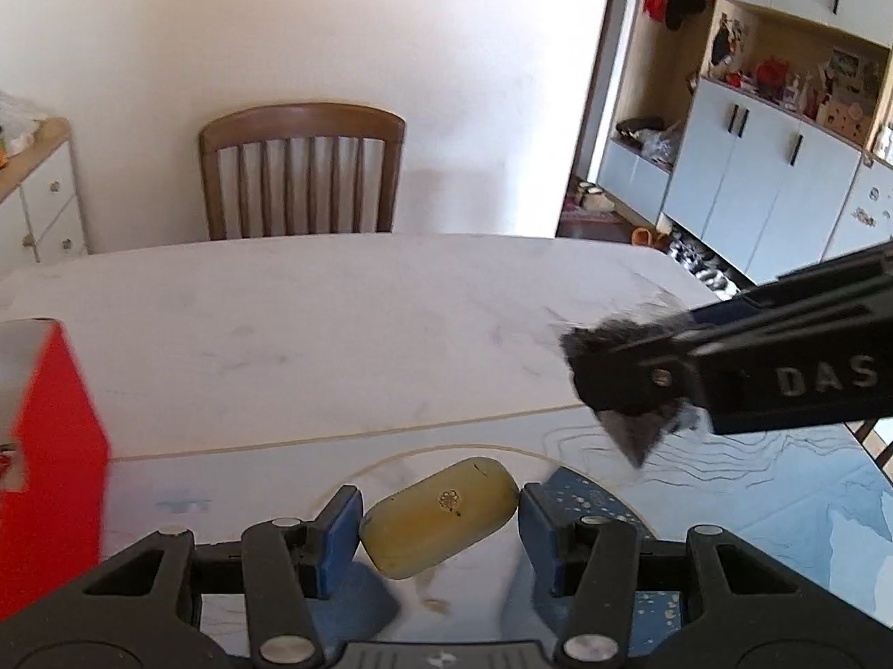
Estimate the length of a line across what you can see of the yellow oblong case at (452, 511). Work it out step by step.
True size: about 4.7 cm
Endpoints: (367, 554), (515, 480)
Size in pixels = sqrt((515 - 367)^2 + (554 - 480)^2) = 165 px
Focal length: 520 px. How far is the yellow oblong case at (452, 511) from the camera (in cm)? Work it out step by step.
Depth = focal length * true size / size in pixels = 520 * 4.7 / 165 = 14.8 cm
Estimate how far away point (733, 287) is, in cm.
218.1
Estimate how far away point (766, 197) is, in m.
1.89
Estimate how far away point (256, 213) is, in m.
1.11
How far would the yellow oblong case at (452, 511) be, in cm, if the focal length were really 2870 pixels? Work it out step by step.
Depth = focal length * true size / size in pixels = 2870 * 4.7 / 165 = 81.8 cm
